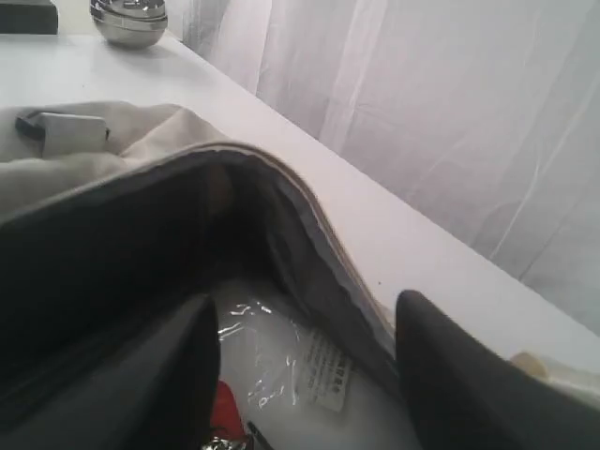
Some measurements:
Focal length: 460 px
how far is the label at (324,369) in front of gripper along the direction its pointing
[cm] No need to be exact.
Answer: About 15 centimeters along the axis.
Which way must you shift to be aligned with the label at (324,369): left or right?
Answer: Right.
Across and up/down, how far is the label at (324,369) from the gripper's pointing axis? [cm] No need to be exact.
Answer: The gripper should go 2 centimeters right and 14 centimeters down.
